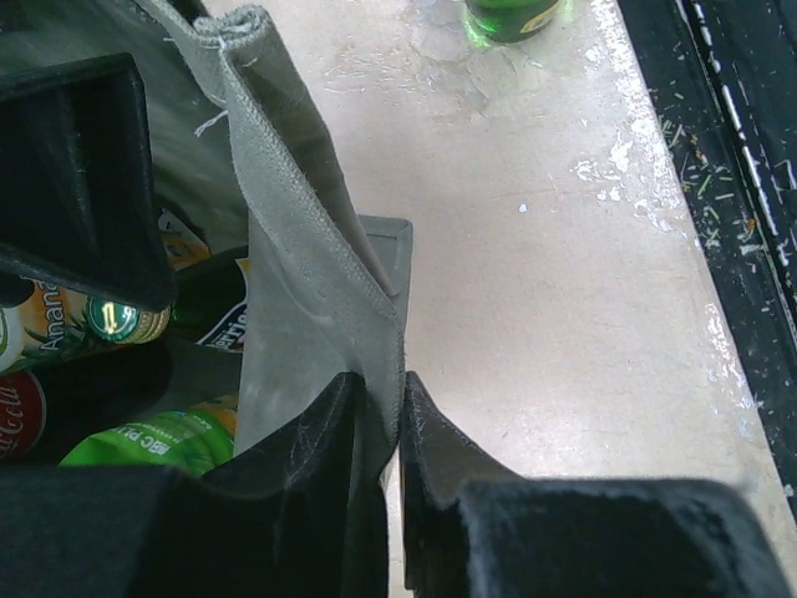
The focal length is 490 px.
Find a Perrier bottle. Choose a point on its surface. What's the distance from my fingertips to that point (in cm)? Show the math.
Where the fingertips would meet: pixel (377, 384), depth: about 14.8 cm
Perrier bottle: pixel (507, 21), depth: about 29.7 cm
Forward = object depth - fingertip depth = 29.7 - 14.8 = 14.9 cm
Right of the fingertips: about 7.2 cm
Down from the fingertips: about -19.9 cm
Total distance = sqrt(forward^2 + right^2 + down^2) = sqrt(14.9^2 + 7.2^2 + (-19.9)^2) = 25.9 cm
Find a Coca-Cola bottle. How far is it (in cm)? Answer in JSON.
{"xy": [54, 405], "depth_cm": 29.1}
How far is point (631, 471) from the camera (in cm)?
32.2
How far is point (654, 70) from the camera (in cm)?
31.8
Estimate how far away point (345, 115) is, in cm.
35.5
